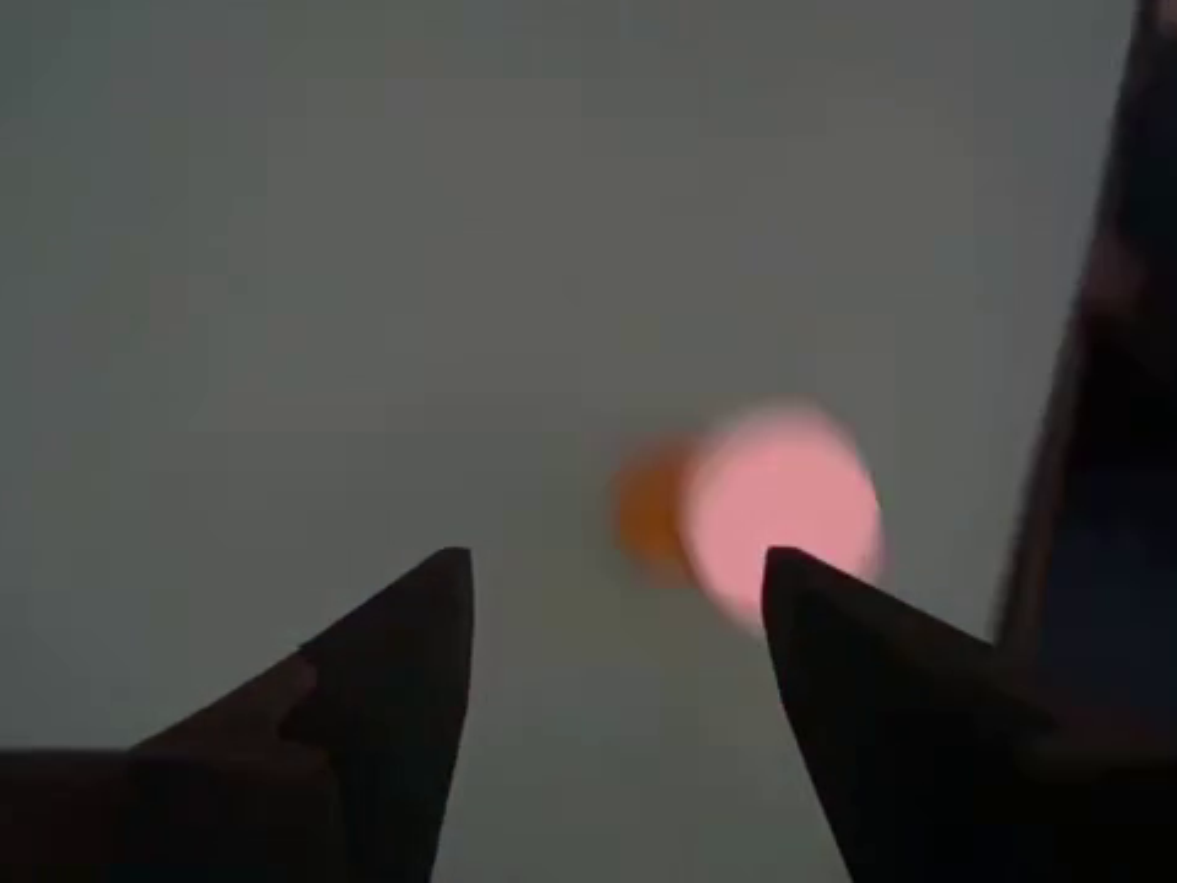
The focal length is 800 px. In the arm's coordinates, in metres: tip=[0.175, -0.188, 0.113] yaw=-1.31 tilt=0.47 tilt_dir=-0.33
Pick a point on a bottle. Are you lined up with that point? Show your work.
Bottle: pixel (776, 511)
Going straight down, the gripper lands at: (469, 530)
Offset right in the image ≈ 0.063 m
Offset up in the image ≈ 0.006 m
Image right, in the arm's axes = (cos(yaw), sin(yaw)) = (cos(-1.31), sin(-1.31)) = (0.258, -0.966)
Image up, in the arm's axes = (-sin(yaw), cos(yaw)) = (0.966, 0.258)
Move = offset right × image right + offset up × image up = 0.063 × (0.258, -0.966) + 0.006 × (0.966, 0.258) = (0.022, -0.059) m
Goal = tip + move = (0.175, -0.188) + (0.022, -0.059) = (0.197, -0.247) m
Distance to move = √(0.022² + (-0.059)²) = 0.063 m
Lined up (within 0.02 m)? 0.063 ≥ 0.02, so no
